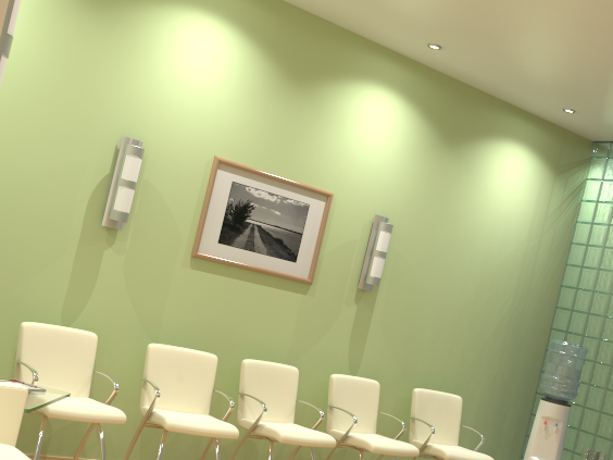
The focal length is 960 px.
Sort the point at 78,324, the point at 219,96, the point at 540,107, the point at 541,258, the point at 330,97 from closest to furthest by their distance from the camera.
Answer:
1. the point at 78,324
2. the point at 219,96
3. the point at 330,97
4. the point at 540,107
5. the point at 541,258

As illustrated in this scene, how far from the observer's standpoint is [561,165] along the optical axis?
848cm

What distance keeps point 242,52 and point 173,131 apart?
74cm

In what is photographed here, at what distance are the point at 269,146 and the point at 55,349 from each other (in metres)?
2.03

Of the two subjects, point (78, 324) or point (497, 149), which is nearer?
point (78, 324)

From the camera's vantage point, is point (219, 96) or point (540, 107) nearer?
point (219, 96)

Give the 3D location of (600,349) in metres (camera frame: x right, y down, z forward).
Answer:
(2.52, 1.02, 8.03)

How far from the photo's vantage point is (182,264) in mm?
6573

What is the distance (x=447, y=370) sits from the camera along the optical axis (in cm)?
795

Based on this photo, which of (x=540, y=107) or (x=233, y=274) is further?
(x=540, y=107)

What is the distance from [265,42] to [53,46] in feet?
4.79

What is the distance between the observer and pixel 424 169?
25.0ft

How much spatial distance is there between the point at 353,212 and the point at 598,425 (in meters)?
2.79

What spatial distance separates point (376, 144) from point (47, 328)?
2.82 meters

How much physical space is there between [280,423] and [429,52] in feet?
9.57

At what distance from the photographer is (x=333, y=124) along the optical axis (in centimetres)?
714

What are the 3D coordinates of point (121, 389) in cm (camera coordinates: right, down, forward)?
(-121, 105, 641)

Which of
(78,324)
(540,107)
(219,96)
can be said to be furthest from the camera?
(540,107)

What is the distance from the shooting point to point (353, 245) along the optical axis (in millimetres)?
7322

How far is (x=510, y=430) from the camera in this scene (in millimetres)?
8411

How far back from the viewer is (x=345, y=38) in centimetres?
713

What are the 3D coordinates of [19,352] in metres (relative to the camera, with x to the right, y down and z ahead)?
(-1.69, 0.73, 5.82)

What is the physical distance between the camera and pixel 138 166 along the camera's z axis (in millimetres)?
6217
